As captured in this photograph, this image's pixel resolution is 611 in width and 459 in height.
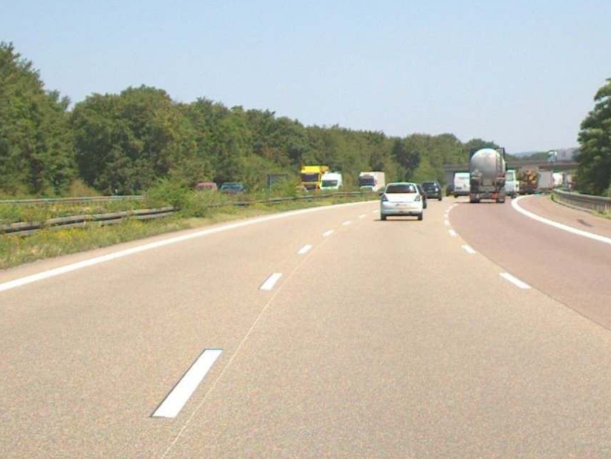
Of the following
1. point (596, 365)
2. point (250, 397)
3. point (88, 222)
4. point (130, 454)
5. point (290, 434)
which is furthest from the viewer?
point (88, 222)

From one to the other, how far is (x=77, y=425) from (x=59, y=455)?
1.74 meters

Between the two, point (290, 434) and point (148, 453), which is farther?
point (290, 434)

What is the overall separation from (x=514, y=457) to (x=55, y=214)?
42.8 metres

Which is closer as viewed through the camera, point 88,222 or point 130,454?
point 130,454

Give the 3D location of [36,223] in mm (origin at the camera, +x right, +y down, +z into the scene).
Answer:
(-5873, -140, 53945)

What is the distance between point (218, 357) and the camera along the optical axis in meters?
21.3

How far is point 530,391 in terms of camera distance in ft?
59.9

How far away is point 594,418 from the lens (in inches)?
635

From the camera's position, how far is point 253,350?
2252 cm

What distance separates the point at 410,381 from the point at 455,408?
2.32 metres

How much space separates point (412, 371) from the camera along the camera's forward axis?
789 inches

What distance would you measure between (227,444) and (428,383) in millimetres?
4451

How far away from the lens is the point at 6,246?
48658 millimetres

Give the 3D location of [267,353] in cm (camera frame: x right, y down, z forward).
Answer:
(-34, 111, 2227)

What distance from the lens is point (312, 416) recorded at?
642 inches

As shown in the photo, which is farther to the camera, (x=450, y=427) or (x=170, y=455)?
(x=450, y=427)

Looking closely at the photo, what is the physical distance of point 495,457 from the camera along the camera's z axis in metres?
13.9

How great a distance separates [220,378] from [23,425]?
3.91 metres

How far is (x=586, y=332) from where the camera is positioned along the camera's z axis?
25.2 metres

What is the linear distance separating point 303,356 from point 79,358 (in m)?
1.95

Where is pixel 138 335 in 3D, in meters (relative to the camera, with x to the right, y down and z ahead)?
(-1.69, 1.06, 24.85)

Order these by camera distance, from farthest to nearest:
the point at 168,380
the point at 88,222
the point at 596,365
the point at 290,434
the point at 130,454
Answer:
the point at 88,222
the point at 596,365
the point at 168,380
the point at 290,434
the point at 130,454
